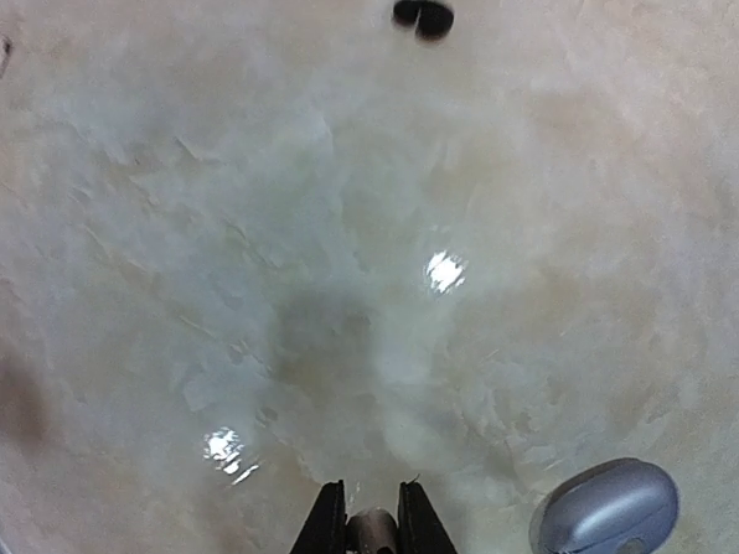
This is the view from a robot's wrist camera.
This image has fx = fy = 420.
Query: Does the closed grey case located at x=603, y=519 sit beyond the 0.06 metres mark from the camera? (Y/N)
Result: Y
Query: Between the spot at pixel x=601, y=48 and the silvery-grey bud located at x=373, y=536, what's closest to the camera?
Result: The silvery-grey bud located at x=373, y=536
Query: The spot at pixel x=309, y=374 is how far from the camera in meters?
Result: Around 0.160 metres
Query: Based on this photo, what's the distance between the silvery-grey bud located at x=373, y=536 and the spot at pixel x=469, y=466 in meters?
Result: Around 0.084 metres
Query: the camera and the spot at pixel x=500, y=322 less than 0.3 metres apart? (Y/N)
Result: Y
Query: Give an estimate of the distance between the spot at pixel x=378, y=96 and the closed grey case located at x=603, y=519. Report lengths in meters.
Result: Around 0.194 metres
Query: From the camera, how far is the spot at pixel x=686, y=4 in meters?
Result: Around 0.166 metres
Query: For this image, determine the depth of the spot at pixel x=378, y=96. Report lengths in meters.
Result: Around 0.167 metres
